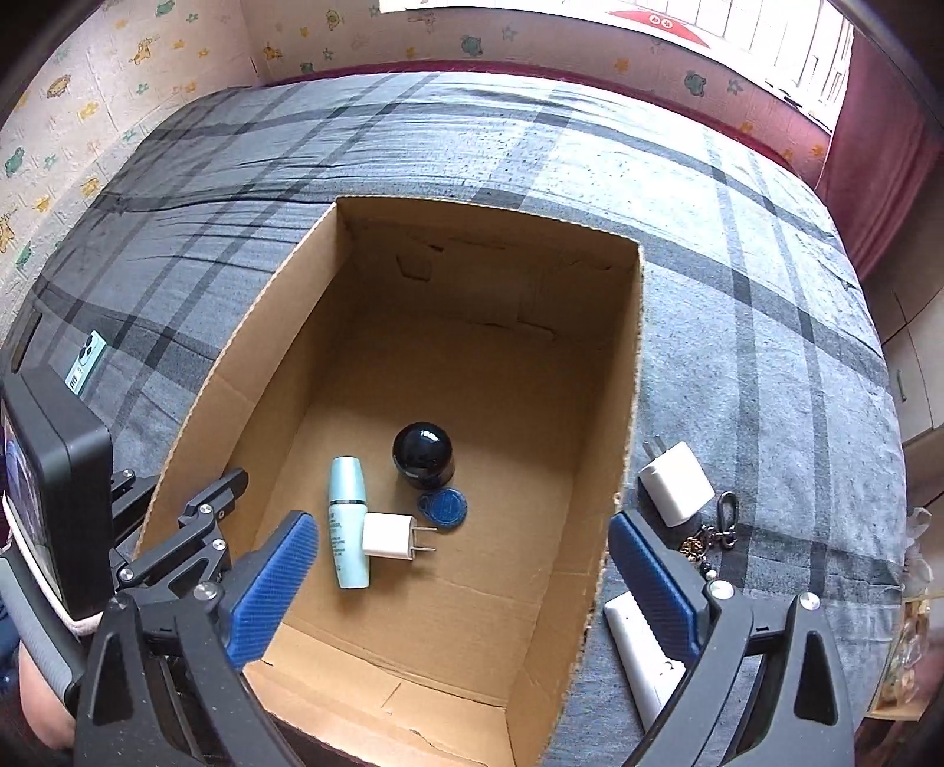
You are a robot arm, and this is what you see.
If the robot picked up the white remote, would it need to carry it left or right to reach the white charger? Left
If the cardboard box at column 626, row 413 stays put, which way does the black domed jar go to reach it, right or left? Right
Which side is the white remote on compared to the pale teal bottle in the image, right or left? Right
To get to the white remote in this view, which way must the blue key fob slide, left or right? Right
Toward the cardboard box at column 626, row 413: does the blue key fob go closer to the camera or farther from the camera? Closer
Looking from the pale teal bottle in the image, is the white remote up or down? Down
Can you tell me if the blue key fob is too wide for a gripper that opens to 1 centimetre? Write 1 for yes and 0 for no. 1
